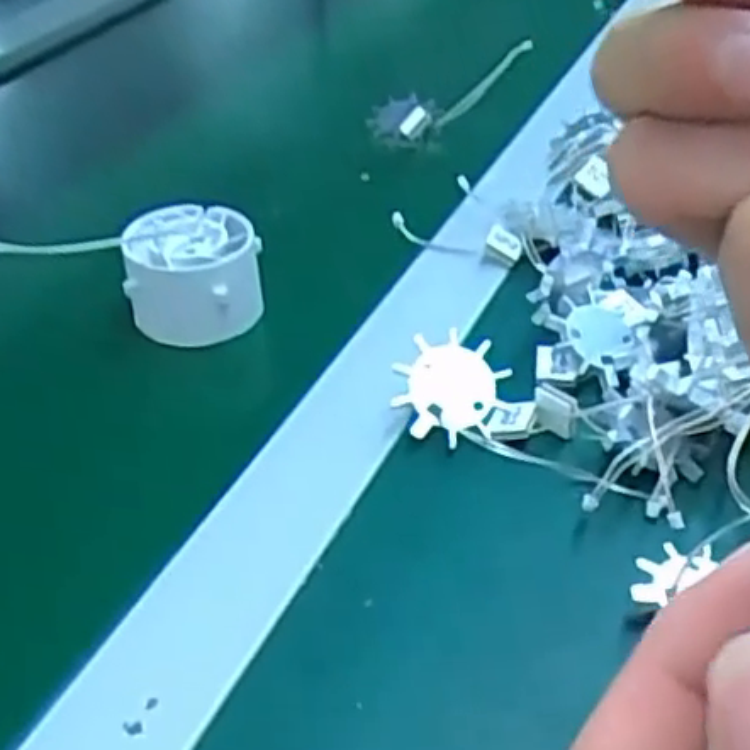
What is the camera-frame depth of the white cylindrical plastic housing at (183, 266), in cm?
41.2
